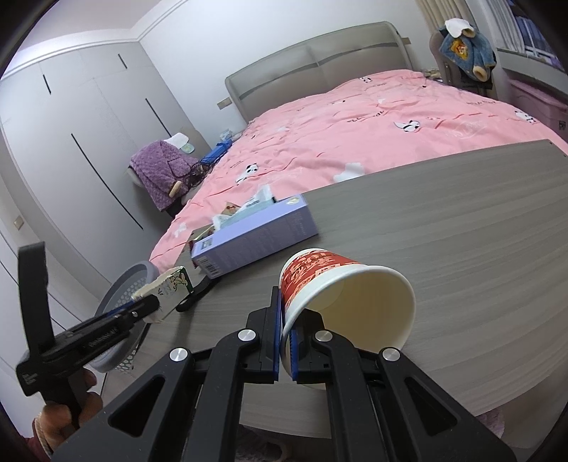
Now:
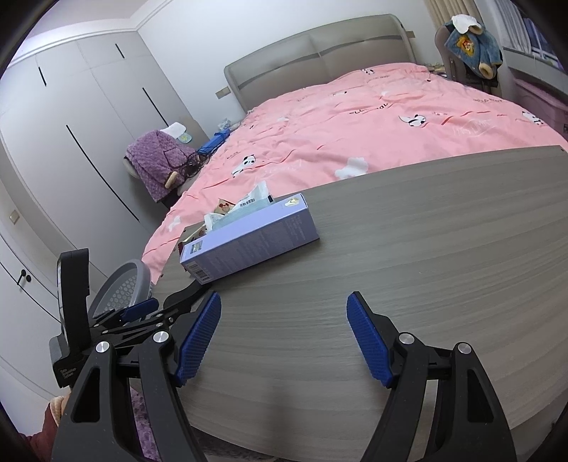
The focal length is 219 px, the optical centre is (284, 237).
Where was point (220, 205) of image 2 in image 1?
[227, 207]
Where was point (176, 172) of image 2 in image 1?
[180, 182]
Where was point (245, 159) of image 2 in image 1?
[248, 167]
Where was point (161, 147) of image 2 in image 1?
[165, 157]
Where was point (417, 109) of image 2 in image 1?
[411, 115]
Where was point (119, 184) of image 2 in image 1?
[124, 194]
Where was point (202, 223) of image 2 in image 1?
[211, 224]
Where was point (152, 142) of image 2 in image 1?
[156, 152]
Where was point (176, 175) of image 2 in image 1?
[180, 184]
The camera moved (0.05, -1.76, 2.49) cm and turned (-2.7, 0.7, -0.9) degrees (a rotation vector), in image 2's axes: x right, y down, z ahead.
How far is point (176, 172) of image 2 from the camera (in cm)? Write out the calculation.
In image 1: (180, 182)
Lens distortion: too large to triangulate
Estimated depth ≈ 124.1 cm
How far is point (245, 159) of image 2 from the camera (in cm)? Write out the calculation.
In image 1: (248, 167)
Lens distortion: small
With the camera's turn undone = (248, 167) rotated by (2.7, -0.7, 0.9) degrees = (246, 155)
Disparity in y = 155 - 159 = -4 px, too small to triangulate
Estimated depth ≈ 73.2 cm
